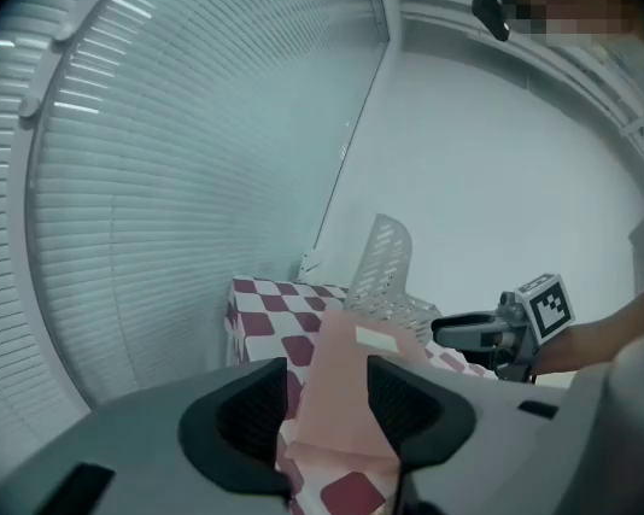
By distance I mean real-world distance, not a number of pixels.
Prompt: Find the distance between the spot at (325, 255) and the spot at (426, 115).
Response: 111.2 cm

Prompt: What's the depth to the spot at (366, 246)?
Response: 44.7 cm

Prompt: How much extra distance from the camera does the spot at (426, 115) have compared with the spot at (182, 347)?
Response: 49.2 cm

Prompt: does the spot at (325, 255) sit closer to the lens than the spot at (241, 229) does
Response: no

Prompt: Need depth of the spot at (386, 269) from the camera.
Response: 44.1 cm

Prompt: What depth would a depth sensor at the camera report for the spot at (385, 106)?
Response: 97.9 cm

